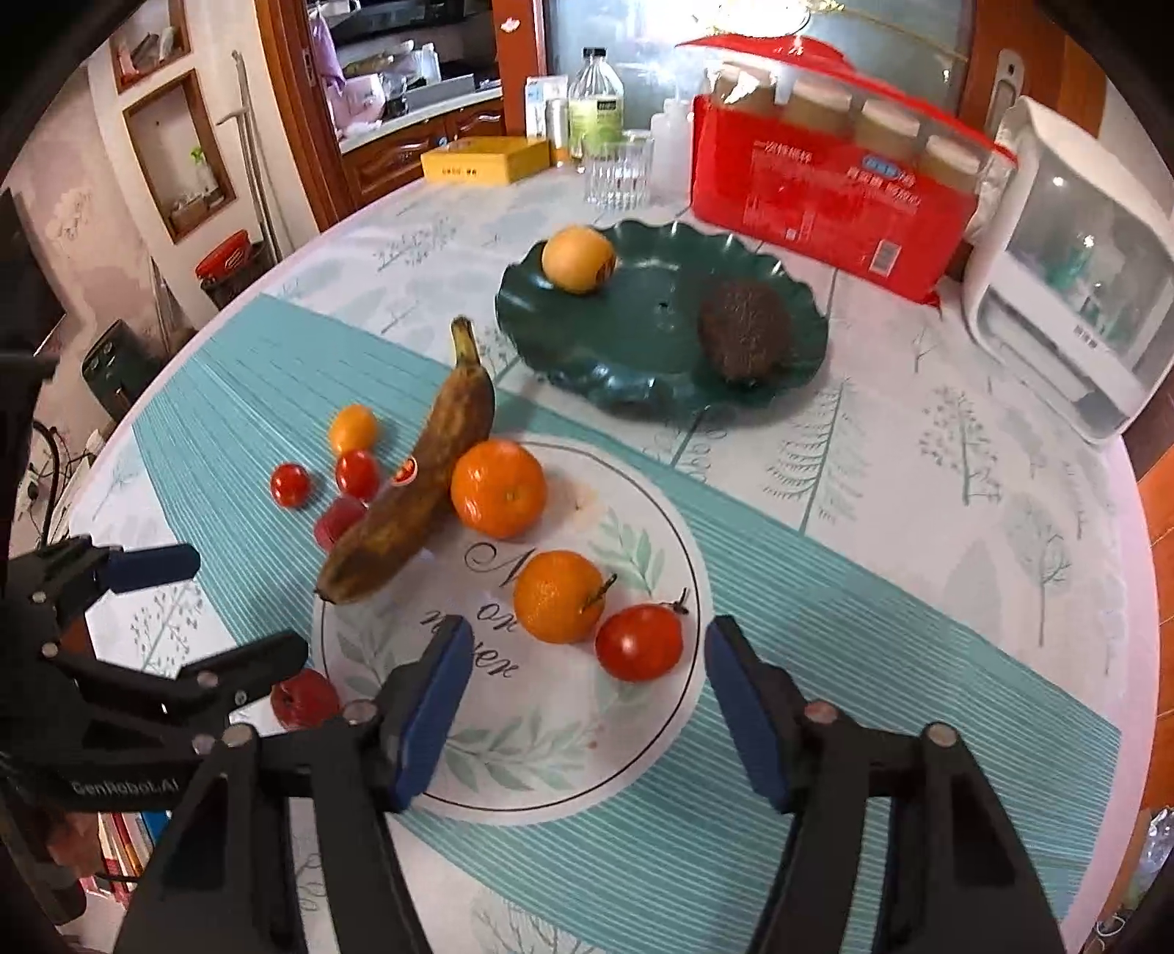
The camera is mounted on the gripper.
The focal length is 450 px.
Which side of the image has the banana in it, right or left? left
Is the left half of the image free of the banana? no
